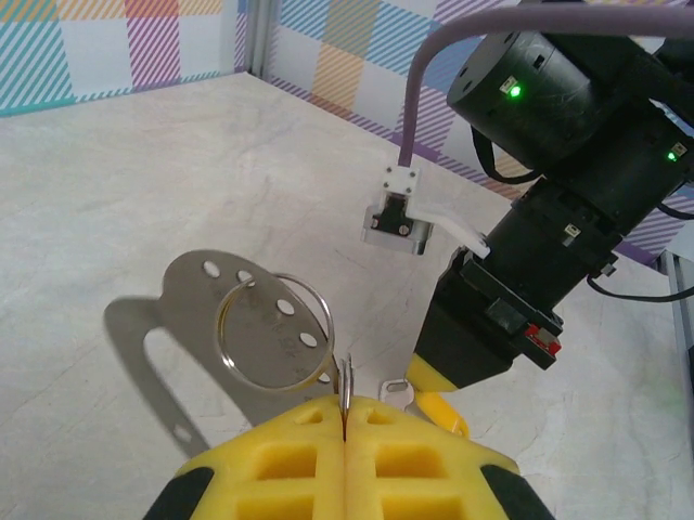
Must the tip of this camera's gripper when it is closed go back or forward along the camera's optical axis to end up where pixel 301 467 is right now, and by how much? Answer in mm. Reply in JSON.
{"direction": "back", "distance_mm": 20}

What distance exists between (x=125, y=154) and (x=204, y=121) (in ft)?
0.440

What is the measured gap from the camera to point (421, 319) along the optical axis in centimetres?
37.0

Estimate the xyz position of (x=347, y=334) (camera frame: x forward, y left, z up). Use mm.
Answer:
(336, -5, -57)

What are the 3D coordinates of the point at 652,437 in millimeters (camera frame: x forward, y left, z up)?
(331, -245, -138)

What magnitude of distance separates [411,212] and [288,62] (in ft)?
2.083

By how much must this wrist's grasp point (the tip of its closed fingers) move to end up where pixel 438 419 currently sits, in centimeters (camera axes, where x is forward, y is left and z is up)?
(19.8, -6.6, -7.3)

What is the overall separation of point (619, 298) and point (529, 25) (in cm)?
44.0

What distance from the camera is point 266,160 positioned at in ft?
1.685

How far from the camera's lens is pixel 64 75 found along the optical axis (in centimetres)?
52.0

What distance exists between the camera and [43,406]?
0.240m

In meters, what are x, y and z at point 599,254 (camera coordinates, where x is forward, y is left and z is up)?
(0.219, -0.134, 0.004)

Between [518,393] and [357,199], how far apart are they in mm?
269

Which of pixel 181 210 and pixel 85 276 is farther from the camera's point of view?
pixel 181 210

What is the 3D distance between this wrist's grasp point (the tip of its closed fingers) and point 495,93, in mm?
166

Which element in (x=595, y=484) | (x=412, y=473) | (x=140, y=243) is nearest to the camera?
(x=412, y=473)

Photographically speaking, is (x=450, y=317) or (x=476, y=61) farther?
(x=450, y=317)

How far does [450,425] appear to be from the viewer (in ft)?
0.942

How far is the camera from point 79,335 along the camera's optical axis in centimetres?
27.9

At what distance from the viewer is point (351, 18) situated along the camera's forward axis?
2.239 feet

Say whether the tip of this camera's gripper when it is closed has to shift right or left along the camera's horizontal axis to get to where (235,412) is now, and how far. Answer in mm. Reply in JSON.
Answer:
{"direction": "left", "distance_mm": 66}

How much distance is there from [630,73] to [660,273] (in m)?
0.505

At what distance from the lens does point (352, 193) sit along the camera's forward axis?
506 mm

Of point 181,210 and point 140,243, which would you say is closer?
point 140,243

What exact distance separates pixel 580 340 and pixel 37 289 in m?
0.457

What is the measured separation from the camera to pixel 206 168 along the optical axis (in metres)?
0.470

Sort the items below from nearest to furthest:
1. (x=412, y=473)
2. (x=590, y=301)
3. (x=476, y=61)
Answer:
(x=412, y=473) < (x=476, y=61) < (x=590, y=301)
